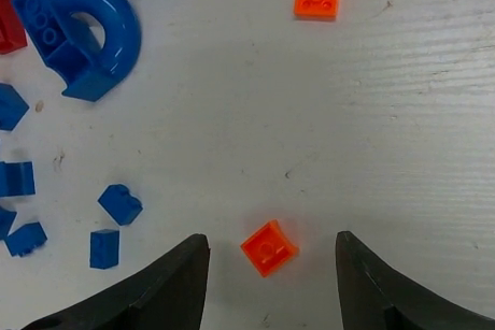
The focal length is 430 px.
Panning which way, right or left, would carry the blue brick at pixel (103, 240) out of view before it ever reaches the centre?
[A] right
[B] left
[A]
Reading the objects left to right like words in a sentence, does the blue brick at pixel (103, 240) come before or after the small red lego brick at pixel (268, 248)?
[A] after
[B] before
[B]
